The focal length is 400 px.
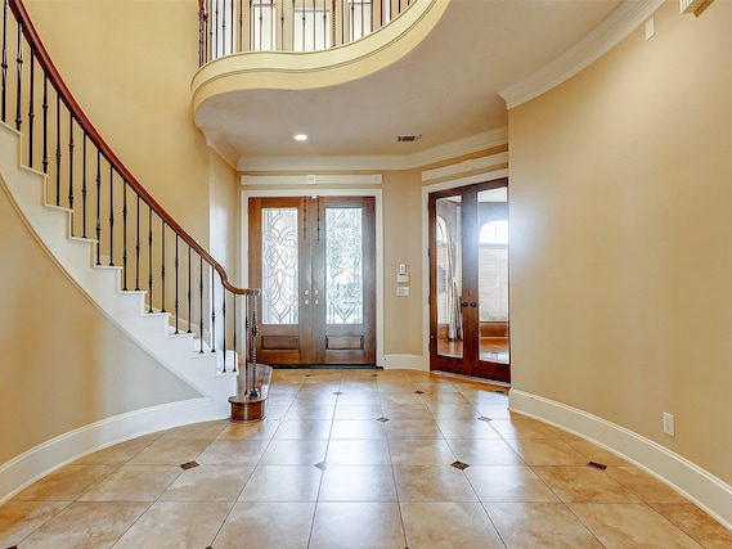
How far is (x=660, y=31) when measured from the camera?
2.40 m

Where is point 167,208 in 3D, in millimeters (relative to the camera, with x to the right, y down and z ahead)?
(-2119, -702, 4247)

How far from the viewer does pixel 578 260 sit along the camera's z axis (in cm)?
311

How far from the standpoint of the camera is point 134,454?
277 centimetres

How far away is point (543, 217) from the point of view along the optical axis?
3446 mm

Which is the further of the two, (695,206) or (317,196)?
(317,196)

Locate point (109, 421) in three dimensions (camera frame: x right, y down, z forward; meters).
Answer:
(-1.88, 1.08, 2.92)

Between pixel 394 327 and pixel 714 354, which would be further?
pixel 394 327

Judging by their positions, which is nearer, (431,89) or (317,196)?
(431,89)

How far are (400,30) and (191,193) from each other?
9.20 feet

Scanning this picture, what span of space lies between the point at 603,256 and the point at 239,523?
2846mm

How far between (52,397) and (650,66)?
427 centimetres

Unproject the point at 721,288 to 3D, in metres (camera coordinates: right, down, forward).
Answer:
(1.78, 0.07, 2.04)

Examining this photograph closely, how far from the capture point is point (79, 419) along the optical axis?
2712mm

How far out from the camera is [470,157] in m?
4.86

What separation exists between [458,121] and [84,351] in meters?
3.99

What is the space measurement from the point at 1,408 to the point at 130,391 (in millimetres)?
923

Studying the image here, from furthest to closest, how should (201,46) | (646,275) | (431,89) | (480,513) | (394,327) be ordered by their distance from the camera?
(394,327), (201,46), (431,89), (646,275), (480,513)

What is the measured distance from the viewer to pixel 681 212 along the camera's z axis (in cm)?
228

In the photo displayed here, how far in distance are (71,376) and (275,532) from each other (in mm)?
1794

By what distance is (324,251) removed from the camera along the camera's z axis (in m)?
5.56

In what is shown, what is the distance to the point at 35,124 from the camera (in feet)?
10.4

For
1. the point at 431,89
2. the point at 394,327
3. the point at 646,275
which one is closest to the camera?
the point at 646,275
